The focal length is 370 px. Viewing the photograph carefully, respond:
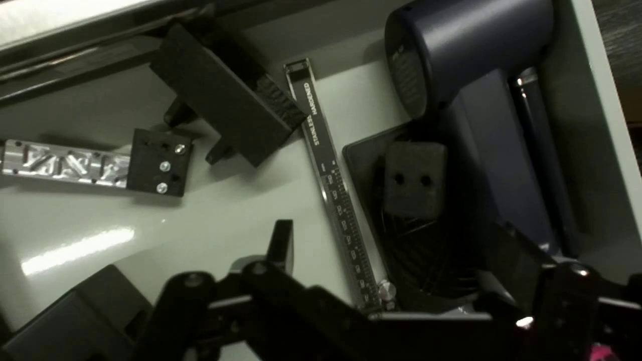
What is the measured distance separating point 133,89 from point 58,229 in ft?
0.31

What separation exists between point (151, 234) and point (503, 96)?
21.5 cm

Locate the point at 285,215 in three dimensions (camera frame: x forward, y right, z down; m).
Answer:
(0.233, -0.024, 0.021)

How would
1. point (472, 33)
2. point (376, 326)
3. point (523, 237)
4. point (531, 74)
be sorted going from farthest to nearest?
point (531, 74), point (472, 33), point (523, 237), point (376, 326)

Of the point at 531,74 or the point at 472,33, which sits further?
the point at 531,74

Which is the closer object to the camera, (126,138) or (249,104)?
(249,104)

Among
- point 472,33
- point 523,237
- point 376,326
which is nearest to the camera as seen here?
point 376,326

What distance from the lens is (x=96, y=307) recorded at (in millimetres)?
184

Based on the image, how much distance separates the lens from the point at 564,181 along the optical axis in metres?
0.21

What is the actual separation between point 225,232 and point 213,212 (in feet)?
0.05

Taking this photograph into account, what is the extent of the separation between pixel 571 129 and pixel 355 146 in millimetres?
124

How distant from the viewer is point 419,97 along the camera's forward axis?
20.0cm

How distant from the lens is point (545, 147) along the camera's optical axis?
0.683 feet

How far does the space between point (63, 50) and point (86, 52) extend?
0.40 inches

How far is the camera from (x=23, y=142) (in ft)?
0.66

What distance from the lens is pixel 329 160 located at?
228mm

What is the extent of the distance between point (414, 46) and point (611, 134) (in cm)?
11.4

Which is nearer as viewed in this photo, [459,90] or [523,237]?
[523,237]

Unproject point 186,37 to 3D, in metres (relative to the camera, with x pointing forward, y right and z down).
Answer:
(0.177, -0.065, -0.070)

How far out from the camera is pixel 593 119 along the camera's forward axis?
19.9 centimetres

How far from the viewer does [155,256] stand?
0.23 meters

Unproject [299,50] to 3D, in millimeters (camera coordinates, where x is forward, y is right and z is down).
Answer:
(228, -14, -82)

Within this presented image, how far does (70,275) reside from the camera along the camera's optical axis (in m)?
0.22
